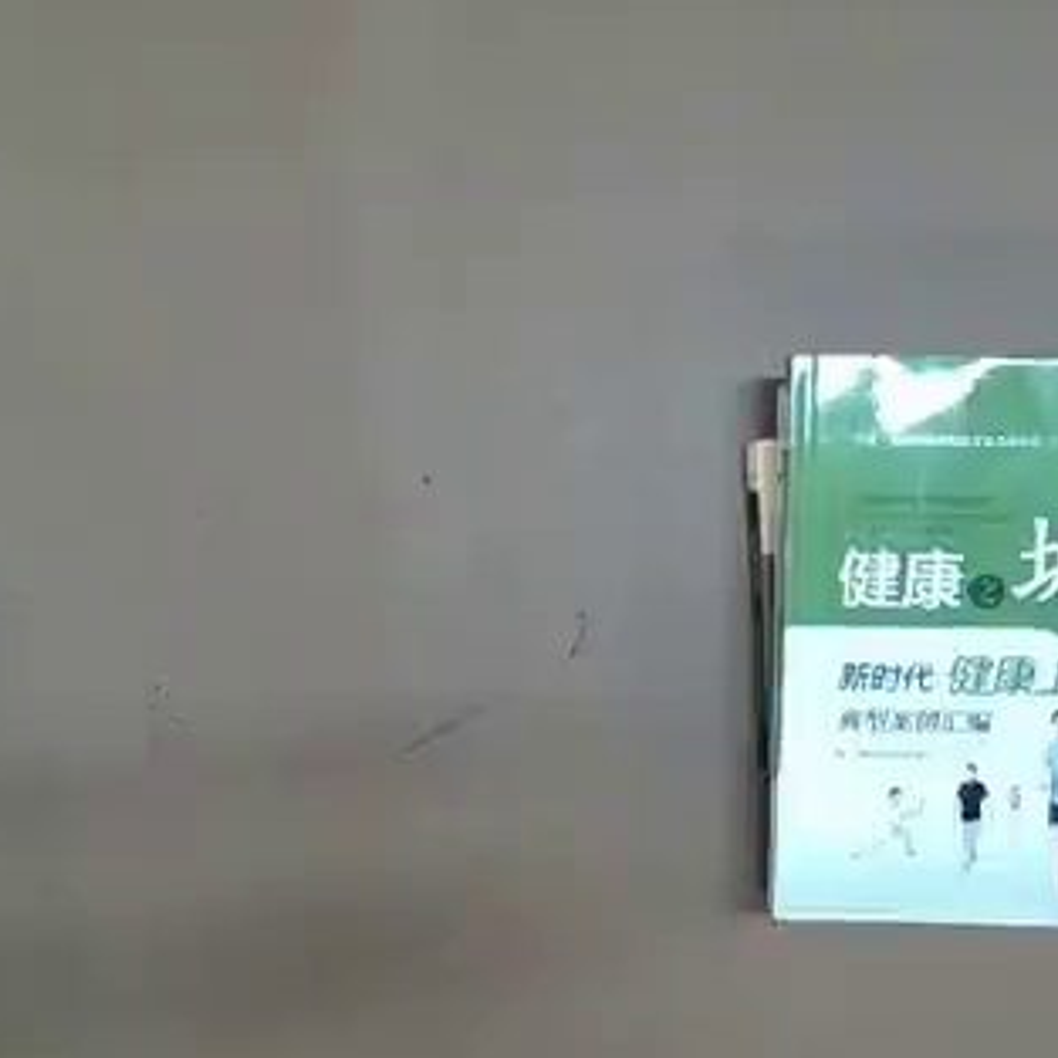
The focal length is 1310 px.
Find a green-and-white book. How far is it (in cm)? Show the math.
Pixel: (988, 637)
Opposite edges: (974, 925), (981, 361)
Size in pixels = √((981 − 974)² + (925 − 361)²) = 564 px
True size ≈ 24.0 cm
Depth = focal length × true size ÷ size in pixels = 1310 × 24.0 ÷ 564 = 55.7 cm
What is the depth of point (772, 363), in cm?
58.0
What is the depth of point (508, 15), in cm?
56.9
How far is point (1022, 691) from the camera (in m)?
0.553
